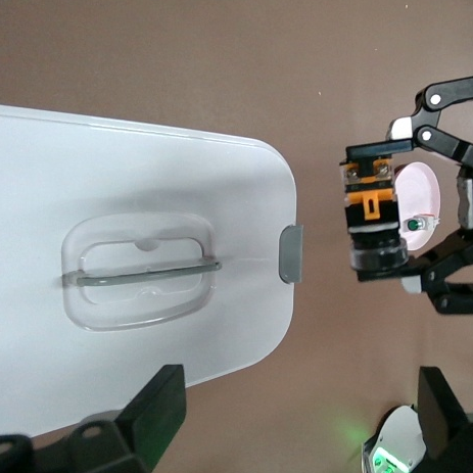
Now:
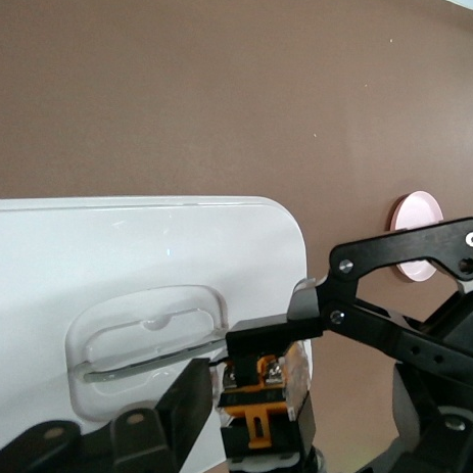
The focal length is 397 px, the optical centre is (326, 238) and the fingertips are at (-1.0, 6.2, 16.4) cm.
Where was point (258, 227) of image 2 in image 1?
[253, 168]
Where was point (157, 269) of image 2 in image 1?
[153, 194]
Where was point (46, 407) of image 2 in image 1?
[41, 305]
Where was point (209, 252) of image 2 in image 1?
[204, 186]
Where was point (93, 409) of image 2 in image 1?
[83, 314]
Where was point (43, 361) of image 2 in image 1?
[40, 263]
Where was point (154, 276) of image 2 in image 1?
[149, 200]
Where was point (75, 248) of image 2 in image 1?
[76, 163]
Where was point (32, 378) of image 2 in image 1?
[29, 277]
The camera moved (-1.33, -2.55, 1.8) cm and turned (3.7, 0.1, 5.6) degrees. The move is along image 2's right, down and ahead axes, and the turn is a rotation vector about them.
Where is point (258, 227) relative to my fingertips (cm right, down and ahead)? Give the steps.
In image 1: (253, 168)
Lens distortion: small
Without the rotation = (253, 168) rotated by (-3.7, -0.1, -5.6) degrees = (248, 202)
Shift in y = 202 - 227 = -25 px
Pixels from centre = 202 - 238 = -36 px
Depth = (focal length * move down - pixels from centre * move ahead) / shift = (397 * (-2.55) - (-36) * 1.8) / (-25) = (-1012.35 - (-64.8)) / (-25) = -947.55 / (-25) = 37.9 cm
Right of the camera = (x - centre x) * depth / focal length = (258 - 326) * 37.9 / 397 = -6.5 cm
Down from the camera = (y - centre y) * depth / focal length = (227 - 238) * 37.9 / 397 = -1.1 cm
Offset = (right, down, depth) - fingertips = (-6.5, -1.1, 37.9) - (-1.0, 6.2, 16.4) = (-5.5, -7.3, 21.5) cm
Between the fingers? no
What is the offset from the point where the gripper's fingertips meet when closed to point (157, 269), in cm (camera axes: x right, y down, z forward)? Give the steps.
In image 1: (153, 194)
Lens distortion: small
Without the rotation = (153, 194) rotated by (-3.7, -0.1, -5.6) degrees = (151, 237)
Shift in y = 237 - 269 = -32 px
Pixels from centre = 237 - 238 = -1 px
Depth = (focal length * move down - pixels from centre * move ahead) / shift = (397 * (-2.55) - (-1) * 1.8) / (-32) = (-1012.35 - (-1.8)) / (-32) = -1010.55 / (-32) = 31.6 cm
Right of the camera = (x - centre x) * depth / focal length = (157 - 326) * 31.6 / 397 = -13.5 cm
Down from the camera = (y - centre y) * depth / focal length = (269 - 238) * 31.6 / 397 = 2.5 cm
Offset = (right, down, depth) - fingertips = (-13.5, 2.5, 31.6) - (-1.0, 6.2, 16.4) = (-12.5, -3.7, 15.2) cm
Between the fingers? no
